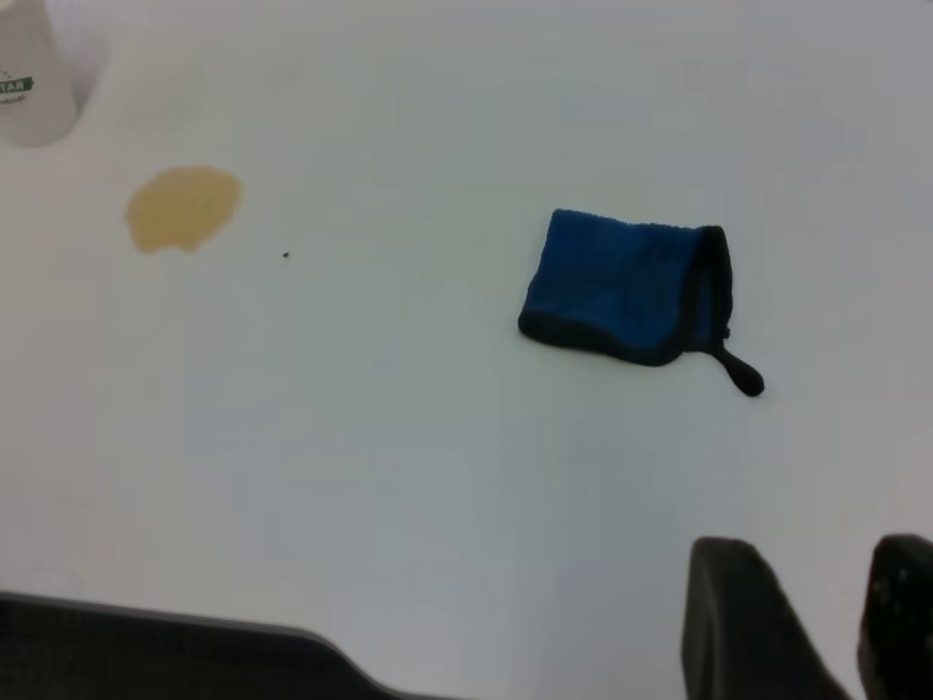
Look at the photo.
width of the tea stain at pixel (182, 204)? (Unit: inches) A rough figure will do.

3

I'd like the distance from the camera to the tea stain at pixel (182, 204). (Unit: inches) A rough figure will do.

25

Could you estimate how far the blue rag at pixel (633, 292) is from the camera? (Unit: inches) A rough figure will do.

23

